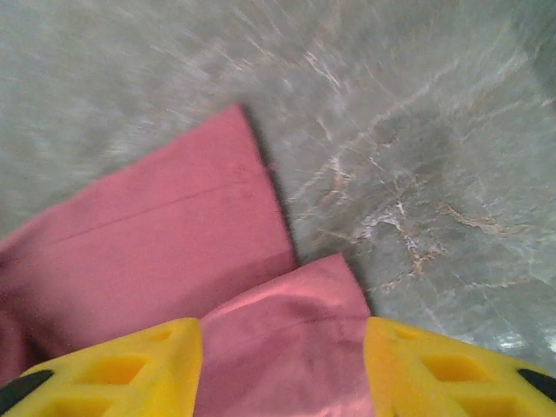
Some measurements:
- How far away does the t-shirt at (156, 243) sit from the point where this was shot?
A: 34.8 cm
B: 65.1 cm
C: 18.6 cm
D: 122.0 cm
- C
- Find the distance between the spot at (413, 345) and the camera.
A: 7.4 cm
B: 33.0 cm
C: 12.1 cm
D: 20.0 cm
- A
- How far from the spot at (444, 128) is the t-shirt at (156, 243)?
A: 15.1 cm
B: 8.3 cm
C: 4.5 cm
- A
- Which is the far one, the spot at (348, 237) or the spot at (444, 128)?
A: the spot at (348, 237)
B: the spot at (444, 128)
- A
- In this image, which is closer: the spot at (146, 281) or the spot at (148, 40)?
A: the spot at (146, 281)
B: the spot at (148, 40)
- B
